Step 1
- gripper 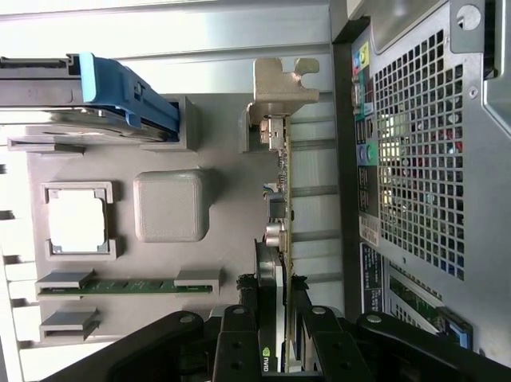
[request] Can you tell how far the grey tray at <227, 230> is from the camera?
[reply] 26.9 centimetres
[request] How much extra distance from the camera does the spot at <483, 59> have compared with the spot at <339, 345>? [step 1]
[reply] 3.1 centimetres
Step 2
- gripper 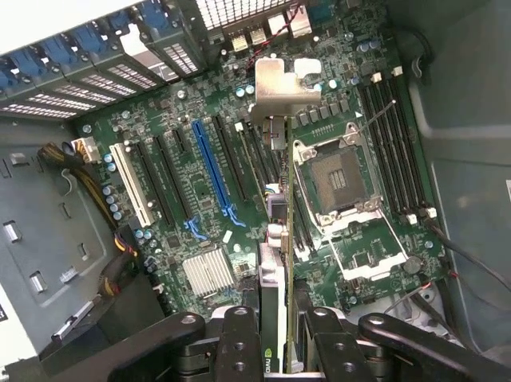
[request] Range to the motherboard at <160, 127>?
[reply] 31.0 centimetres
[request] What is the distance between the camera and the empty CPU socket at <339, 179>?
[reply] 32.0 centimetres
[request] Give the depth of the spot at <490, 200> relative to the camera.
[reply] 24.6 centimetres
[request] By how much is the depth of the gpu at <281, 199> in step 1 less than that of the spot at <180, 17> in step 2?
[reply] 3.4 centimetres
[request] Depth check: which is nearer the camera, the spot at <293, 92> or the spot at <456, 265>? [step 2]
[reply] The spot at <293, 92>
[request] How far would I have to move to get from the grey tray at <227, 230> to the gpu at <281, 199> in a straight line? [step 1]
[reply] 11.8 centimetres
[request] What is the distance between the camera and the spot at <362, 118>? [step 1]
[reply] 23.6 centimetres
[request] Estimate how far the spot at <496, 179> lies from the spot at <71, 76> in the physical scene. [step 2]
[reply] 30.9 centimetres
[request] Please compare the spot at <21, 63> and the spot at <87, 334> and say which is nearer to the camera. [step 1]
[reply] The spot at <21, 63>
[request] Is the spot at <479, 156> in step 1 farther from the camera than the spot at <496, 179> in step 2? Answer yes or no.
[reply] No
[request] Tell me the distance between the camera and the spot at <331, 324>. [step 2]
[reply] 10.3 centimetres
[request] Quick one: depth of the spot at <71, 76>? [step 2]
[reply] 20.2 centimetres
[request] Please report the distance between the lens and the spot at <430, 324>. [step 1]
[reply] 19.7 centimetres
